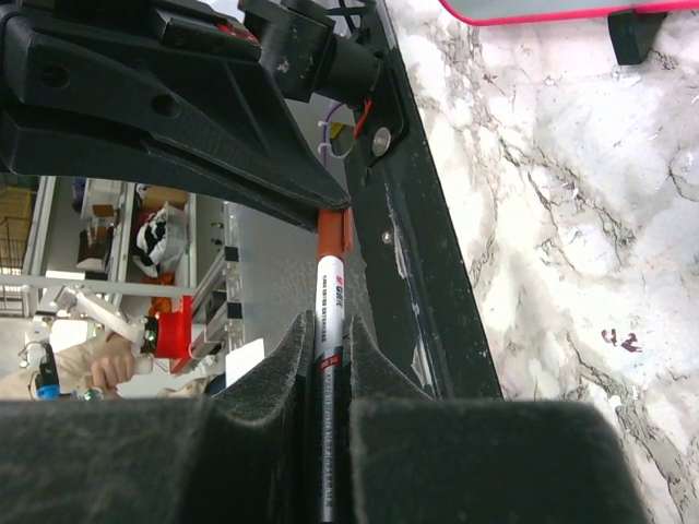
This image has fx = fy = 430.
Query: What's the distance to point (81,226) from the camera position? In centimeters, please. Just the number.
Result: 217.0
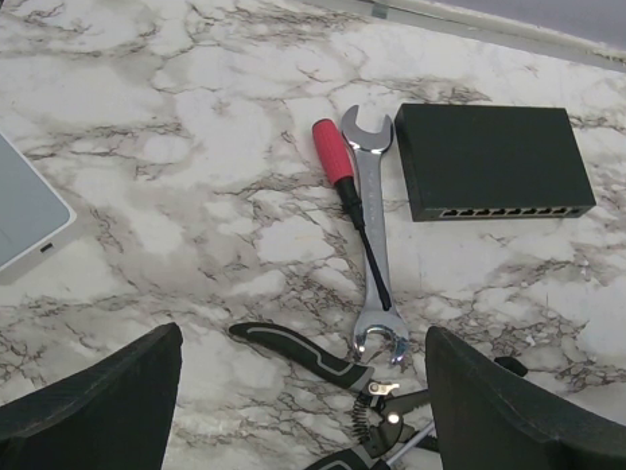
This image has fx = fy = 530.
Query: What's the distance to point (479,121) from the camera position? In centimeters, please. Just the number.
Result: 45.7
